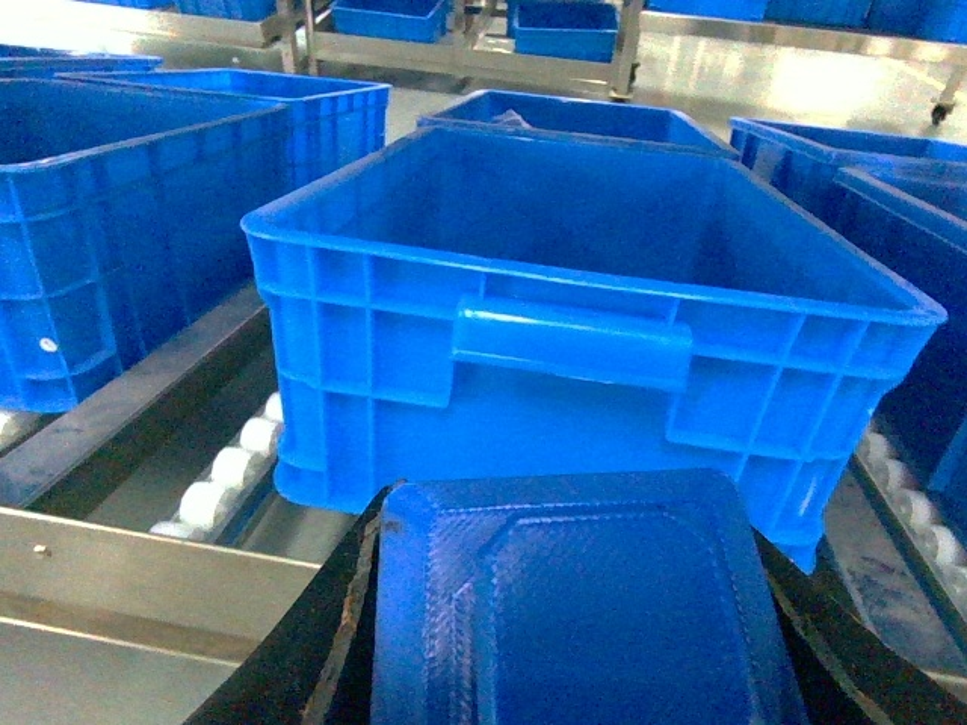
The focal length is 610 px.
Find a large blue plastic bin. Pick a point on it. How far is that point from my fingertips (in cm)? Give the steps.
Where the fingertips would meet: at (550, 515), depth ≈ 10.0 cm
Large blue plastic bin: at (555, 600), depth ≈ 6.5 cm
Ahead = object depth − fingertip depth = 6.5 − 10.0 = -3.5 cm
Right of the fingertips ≈ -0.3 cm
Down from the fingertips ≈ 0.1 cm
Total distance = √(ahead² + right² + down²) = √((-3.5)² + (-0.3)² + 0.1²) = 3.5 cm
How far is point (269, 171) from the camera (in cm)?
65.4
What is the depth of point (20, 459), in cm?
34.3
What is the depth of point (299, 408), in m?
0.32
